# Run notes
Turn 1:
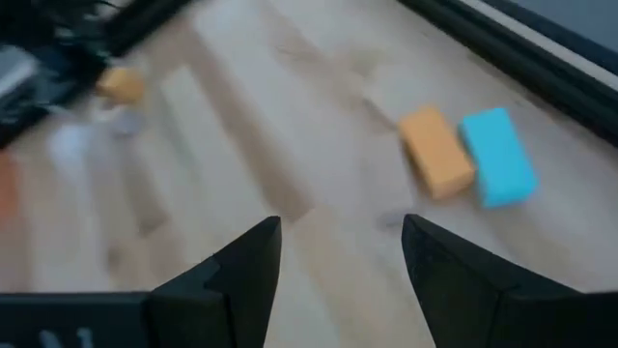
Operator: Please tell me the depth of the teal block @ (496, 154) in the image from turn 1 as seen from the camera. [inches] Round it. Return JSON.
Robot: {"value_in": 8}
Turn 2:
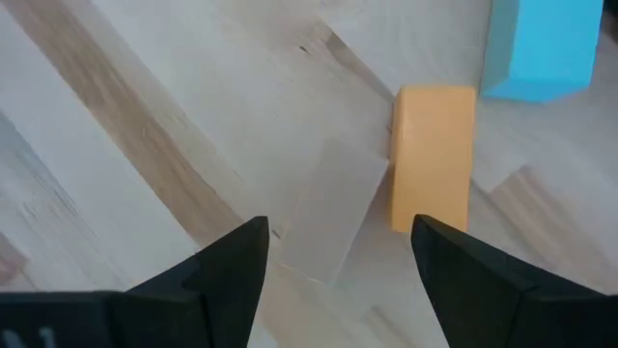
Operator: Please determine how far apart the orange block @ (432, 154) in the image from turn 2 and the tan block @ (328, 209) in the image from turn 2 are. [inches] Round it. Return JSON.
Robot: {"value_in": 2}
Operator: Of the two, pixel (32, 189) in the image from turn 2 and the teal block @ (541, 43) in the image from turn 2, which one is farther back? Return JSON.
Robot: {"value": "pixel (32, 189) in the image from turn 2"}
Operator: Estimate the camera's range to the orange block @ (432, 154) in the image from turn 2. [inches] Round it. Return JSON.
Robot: {"value_in": 5}
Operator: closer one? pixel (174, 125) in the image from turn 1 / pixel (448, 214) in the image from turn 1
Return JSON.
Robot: {"value": "pixel (448, 214) in the image from turn 1"}
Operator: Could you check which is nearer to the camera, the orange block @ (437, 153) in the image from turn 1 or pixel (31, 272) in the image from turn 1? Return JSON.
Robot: {"value": "orange block @ (437, 153) in the image from turn 1"}
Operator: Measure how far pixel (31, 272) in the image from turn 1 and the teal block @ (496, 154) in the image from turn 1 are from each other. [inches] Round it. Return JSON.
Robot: {"value_in": 18}
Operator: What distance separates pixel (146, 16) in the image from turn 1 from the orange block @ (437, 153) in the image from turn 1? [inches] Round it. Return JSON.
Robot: {"value_in": 17}
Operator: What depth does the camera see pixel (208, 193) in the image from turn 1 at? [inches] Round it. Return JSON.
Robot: {"value_in": 12}
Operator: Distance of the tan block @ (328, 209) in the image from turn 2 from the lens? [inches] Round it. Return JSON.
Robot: {"value_in": 5}
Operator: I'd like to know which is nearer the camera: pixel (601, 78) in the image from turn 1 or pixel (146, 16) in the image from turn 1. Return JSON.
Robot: {"value": "pixel (601, 78) in the image from turn 1"}
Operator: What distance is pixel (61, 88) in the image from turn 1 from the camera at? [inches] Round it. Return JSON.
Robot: {"value_in": 17}
